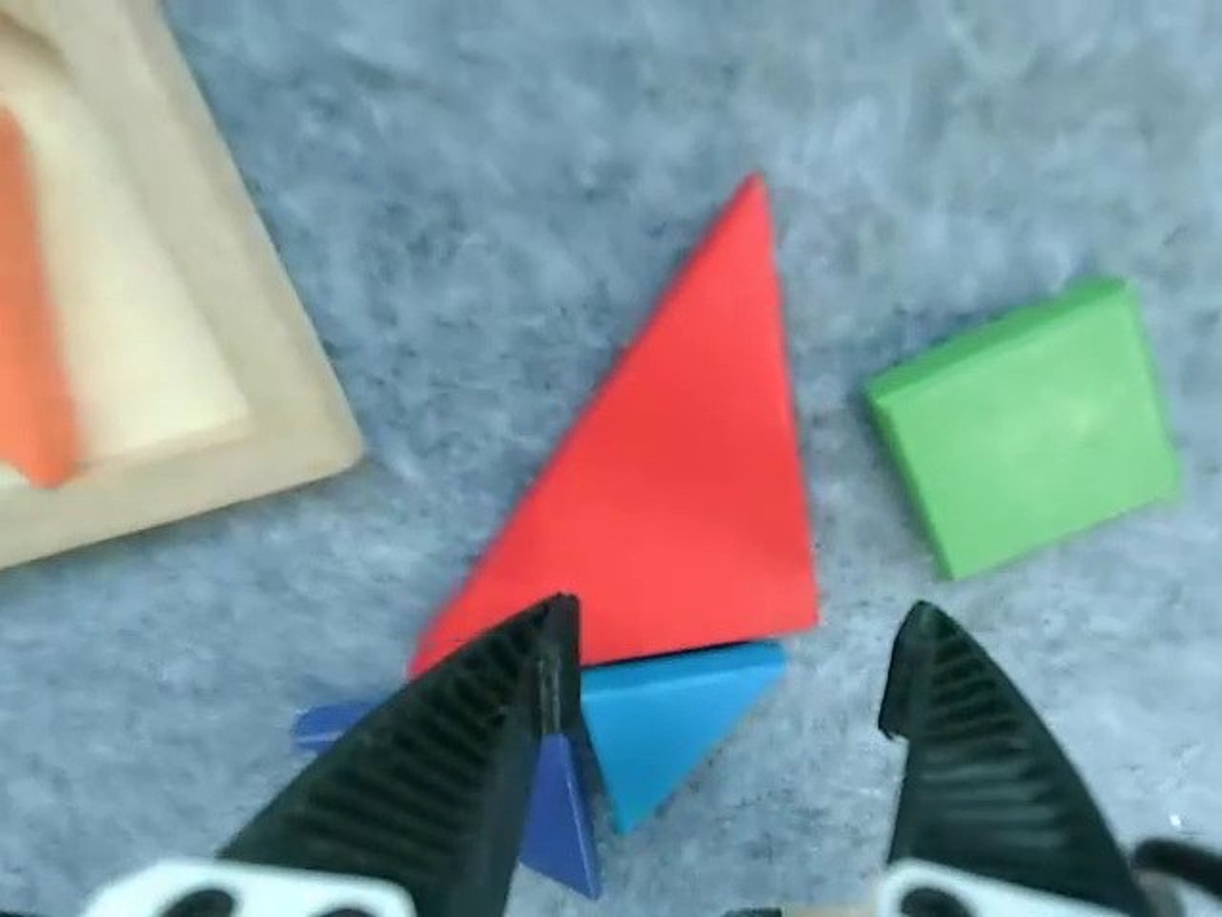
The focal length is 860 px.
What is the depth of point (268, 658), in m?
0.144
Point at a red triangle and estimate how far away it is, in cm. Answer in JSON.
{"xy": [669, 480], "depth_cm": 12.3}
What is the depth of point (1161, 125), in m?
0.107
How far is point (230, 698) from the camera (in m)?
0.148
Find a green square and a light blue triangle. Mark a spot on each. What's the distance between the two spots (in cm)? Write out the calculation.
Green square: at (1022, 426), depth ≈ 11.6 cm
Light blue triangle: at (659, 717), depth ≈ 13.9 cm
Gap across the image ≈ 6.6 cm
Depth gap = 13.9 − 11.6 = 2.3 cm
Distance = √(gap across the image² + depth gap²) = √(6.6² + 2.3²) = 7.0 cm
